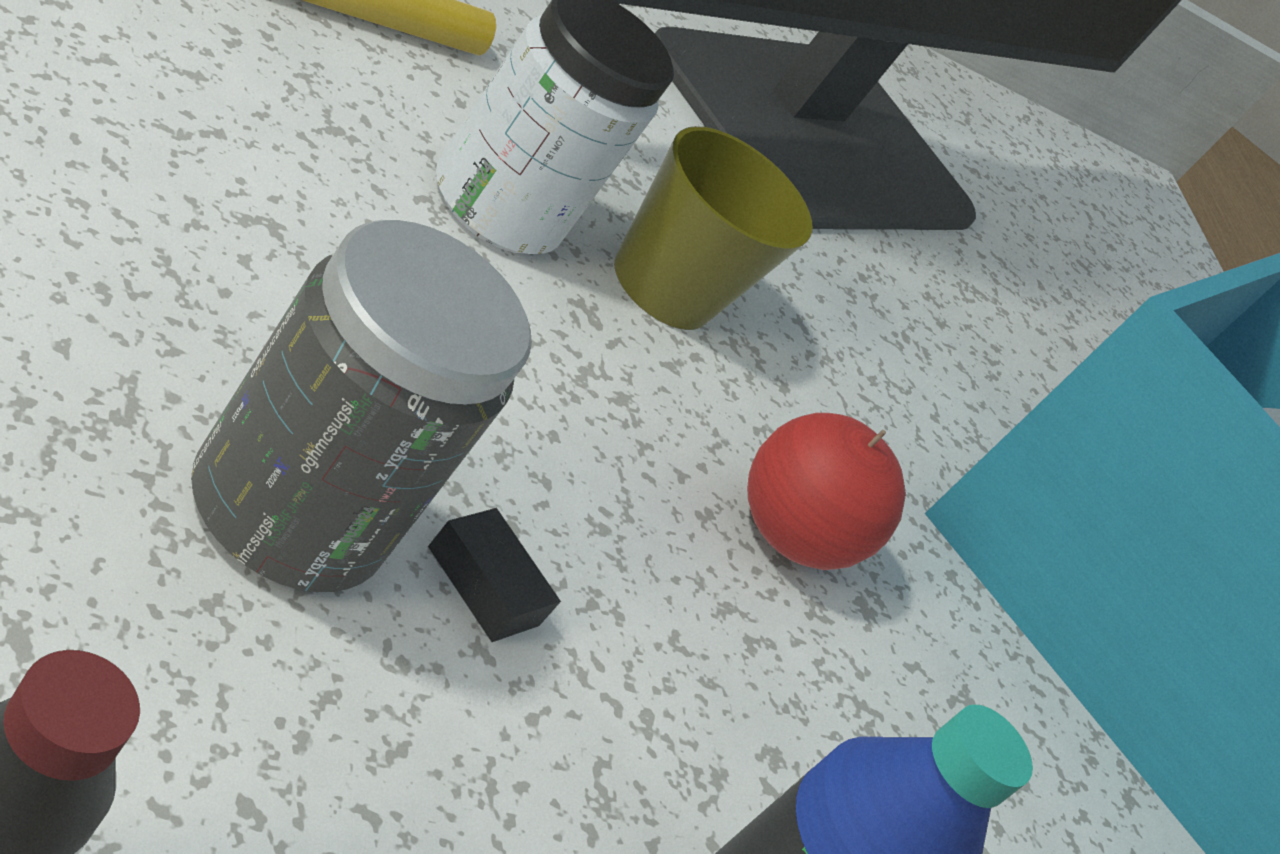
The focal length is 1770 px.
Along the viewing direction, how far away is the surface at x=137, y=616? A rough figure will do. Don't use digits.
sixty-one centimetres

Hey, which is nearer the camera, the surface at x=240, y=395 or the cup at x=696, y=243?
the surface at x=240, y=395

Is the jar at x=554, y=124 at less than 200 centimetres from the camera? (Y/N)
Y

